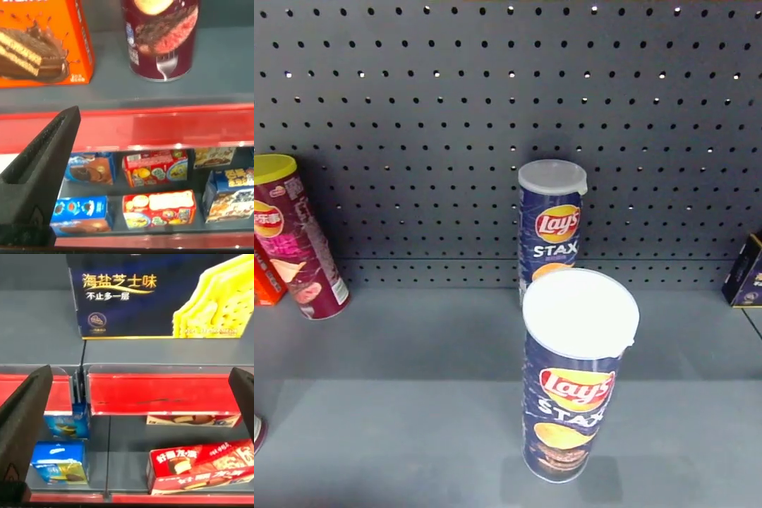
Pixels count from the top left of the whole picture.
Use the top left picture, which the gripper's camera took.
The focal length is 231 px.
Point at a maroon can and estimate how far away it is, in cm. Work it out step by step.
Position in the image: (160, 35)
Edges: (127, 40), (194, 40)
Apparent size = 194 - 127 = 67 px
True size: about 6.0 cm
Distance from the camera = focal length * true size / apparent size = 231 * 6.0 / 67 = 20.7 cm
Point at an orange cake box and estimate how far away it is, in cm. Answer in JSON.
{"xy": [3, 42], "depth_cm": 19.6}
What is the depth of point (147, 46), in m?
0.20
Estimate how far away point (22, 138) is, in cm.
21.1
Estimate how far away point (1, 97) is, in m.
0.22
